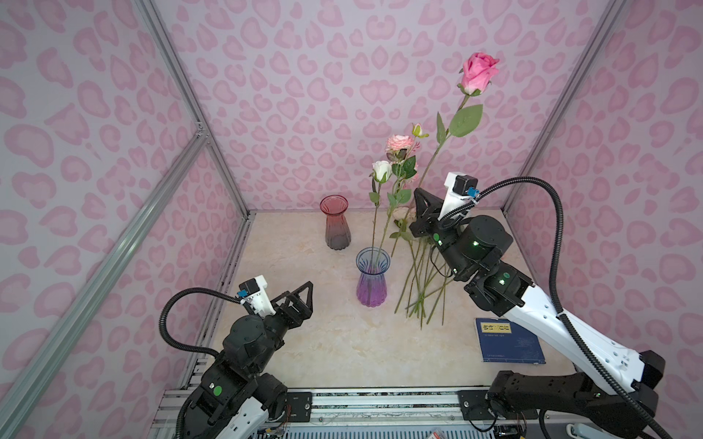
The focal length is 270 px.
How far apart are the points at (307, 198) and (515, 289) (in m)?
0.949
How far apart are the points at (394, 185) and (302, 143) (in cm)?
46.5
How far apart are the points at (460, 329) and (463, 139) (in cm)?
67.9
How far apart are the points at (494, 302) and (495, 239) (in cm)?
11.3
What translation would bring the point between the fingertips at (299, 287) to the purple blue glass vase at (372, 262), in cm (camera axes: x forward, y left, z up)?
17.0, -18.7, 4.4
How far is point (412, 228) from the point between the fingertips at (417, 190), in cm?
9.9
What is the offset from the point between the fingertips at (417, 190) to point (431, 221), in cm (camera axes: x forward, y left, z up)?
-7.6, -1.2, -7.2
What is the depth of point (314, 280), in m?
1.016
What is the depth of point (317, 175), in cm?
113.1
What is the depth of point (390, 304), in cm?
94.8
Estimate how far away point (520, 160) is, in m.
1.078
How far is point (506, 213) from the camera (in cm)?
126.1
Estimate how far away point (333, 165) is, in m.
1.091
